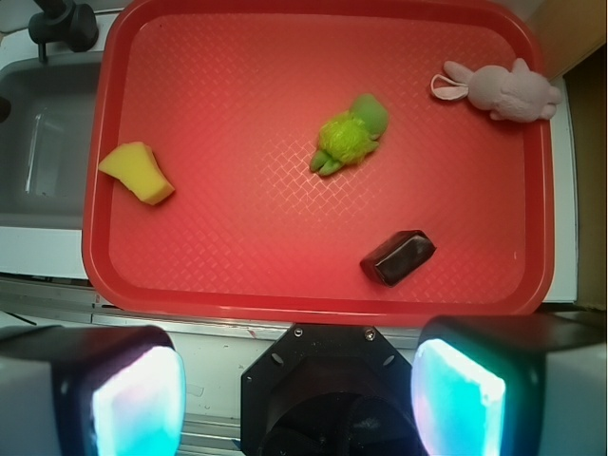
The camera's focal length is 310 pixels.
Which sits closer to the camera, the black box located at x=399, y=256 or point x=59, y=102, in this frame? Looking at the black box located at x=399, y=256 and point x=59, y=102, the camera sits closer to the black box located at x=399, y=256.
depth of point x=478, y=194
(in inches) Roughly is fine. Point x=478, y=194 has a depth from the camera of 11 in.
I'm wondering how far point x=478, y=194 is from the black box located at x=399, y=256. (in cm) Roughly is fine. Going straight from the black box located at x=399, y=256 to point x=478, y=194 covers 11 cm.
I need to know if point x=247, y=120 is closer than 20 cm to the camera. No.
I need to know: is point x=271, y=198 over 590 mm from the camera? No.
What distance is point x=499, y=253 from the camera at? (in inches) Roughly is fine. Point x=499, y=253 has a depth from the camera of 10 in.
